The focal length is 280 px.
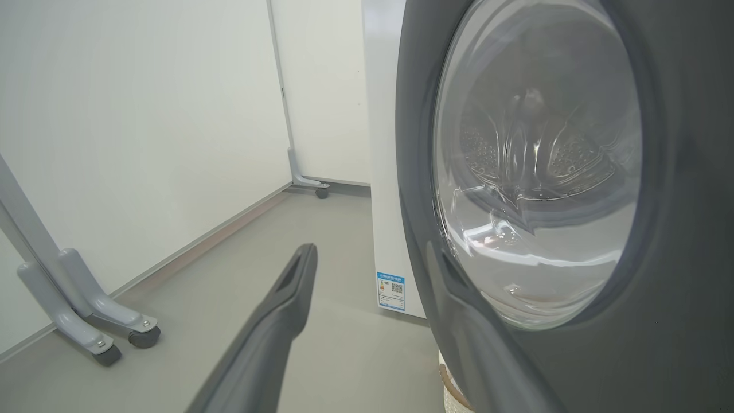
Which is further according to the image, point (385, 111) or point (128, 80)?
point (128, 80)

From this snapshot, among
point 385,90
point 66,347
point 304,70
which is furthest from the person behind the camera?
point 304,70

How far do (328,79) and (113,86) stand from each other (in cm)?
63.5

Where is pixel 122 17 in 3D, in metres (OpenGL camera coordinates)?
(-0.566, 0.418, -0.619)

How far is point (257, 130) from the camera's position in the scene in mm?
1064

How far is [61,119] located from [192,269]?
0.494 metres

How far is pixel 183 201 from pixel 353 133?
2.054ft

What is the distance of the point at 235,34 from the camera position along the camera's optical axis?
2.946 ft

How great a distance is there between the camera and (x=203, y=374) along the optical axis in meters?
0.546

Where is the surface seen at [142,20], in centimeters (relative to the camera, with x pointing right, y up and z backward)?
(-54.6, 43.3, -65.6)

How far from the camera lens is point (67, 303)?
0.599 m

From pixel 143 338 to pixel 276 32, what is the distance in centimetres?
103.3

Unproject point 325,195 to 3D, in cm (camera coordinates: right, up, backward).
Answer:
(-18.1, 1.1, -124.2)

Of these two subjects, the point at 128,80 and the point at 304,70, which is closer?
the point at 128,80

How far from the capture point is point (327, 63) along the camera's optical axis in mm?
1018

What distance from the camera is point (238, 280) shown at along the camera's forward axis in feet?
2.613

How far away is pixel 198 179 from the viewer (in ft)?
2.916

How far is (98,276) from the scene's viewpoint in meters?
0.665

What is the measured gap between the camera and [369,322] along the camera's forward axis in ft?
2.137

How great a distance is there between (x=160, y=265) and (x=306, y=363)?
0.574 metres

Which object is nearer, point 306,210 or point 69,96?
point 69,96

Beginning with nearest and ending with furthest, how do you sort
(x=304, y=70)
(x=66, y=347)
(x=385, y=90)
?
(x=385, y=90), (x=66, y=347), (x=304, y=70)

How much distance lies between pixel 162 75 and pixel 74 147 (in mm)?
274
